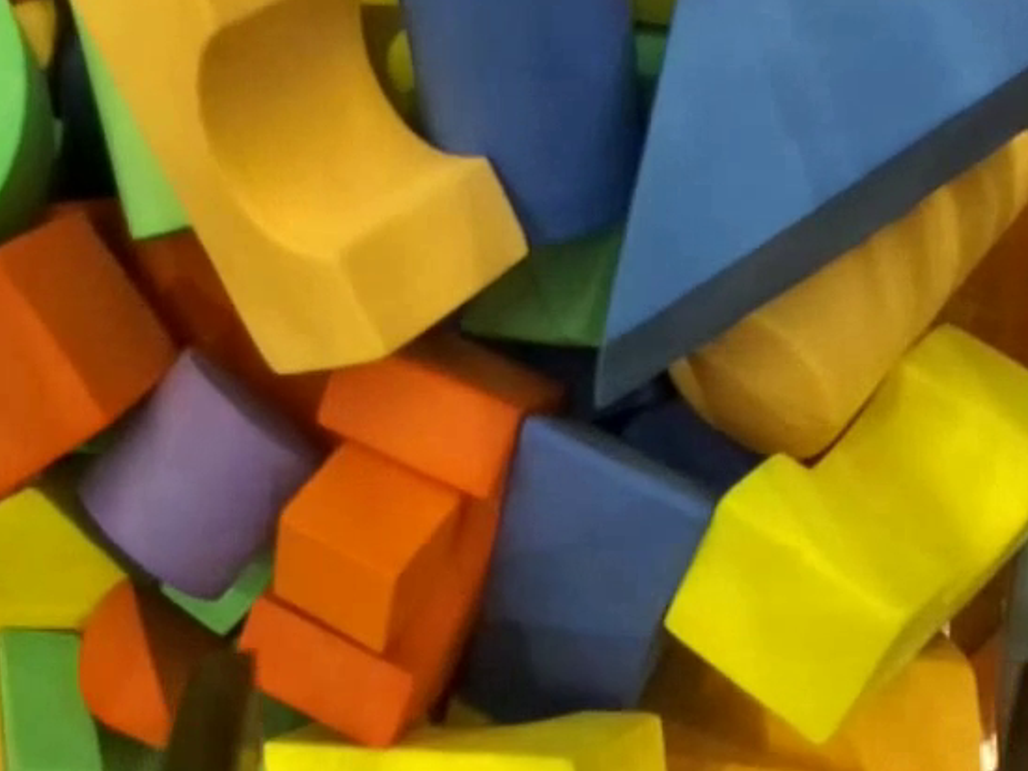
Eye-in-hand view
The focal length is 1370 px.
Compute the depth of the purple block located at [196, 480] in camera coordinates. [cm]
~26.5 cm

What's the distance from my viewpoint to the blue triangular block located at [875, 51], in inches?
~8.3 in

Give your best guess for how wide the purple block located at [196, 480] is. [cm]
~3.6 cm

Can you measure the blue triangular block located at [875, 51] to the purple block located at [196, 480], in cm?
~14.0 cm

